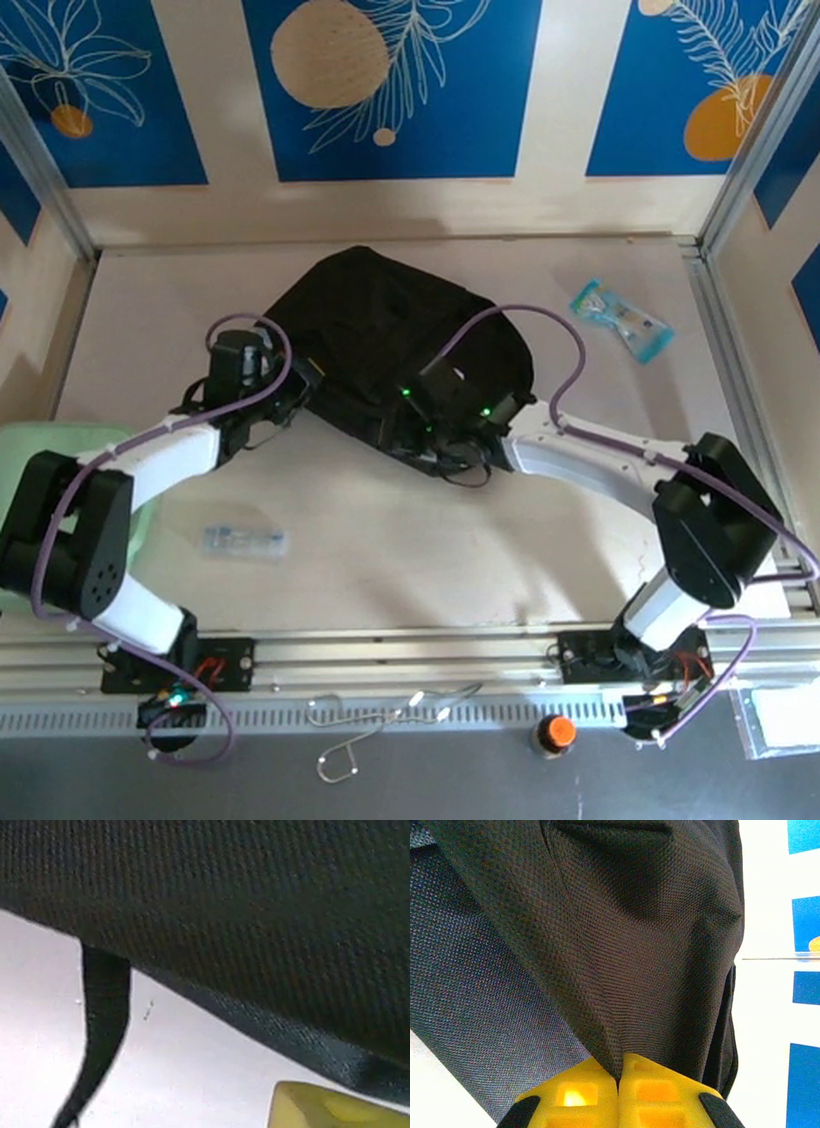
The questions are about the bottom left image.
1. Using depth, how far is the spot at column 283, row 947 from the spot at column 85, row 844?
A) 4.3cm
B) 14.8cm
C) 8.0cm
A) 4.3cm
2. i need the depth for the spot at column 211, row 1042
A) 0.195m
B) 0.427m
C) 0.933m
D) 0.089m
A) 0.195m
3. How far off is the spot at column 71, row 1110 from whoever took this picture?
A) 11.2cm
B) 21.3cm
B) 21.3cm
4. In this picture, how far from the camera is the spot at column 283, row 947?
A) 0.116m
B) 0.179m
A) 0.116m
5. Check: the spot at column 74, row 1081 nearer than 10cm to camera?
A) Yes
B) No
B) No
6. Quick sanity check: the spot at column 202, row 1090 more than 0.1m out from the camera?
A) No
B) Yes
B) Yes
